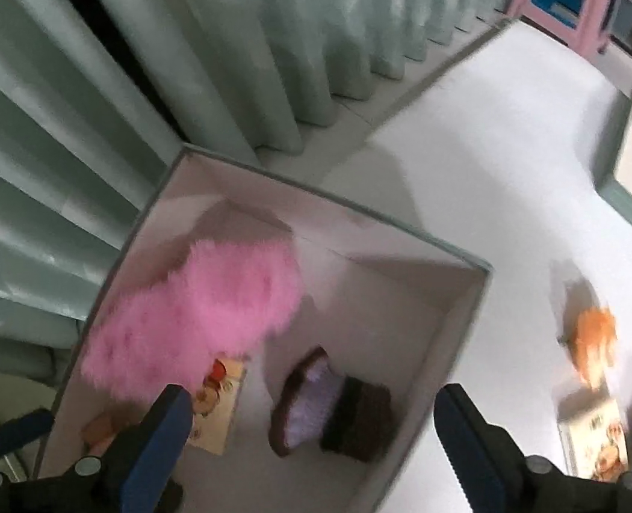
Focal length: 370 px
From the camera, how far is the fluffy pink plush at x=195, y=322? No need to be exact.
=> about 21 centimetres
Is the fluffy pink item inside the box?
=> Yes, it is.
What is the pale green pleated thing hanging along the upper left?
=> A curtain
From the viewpoint of this shot, is the point at x=317, y=246 under 20 centimetres away? Write 1 for yes and 0 for no.
=> 0
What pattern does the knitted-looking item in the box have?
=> Wide bands of brown, lilac and black
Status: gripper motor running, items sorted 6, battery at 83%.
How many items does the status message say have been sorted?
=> The status message says 6 items have been sorted.
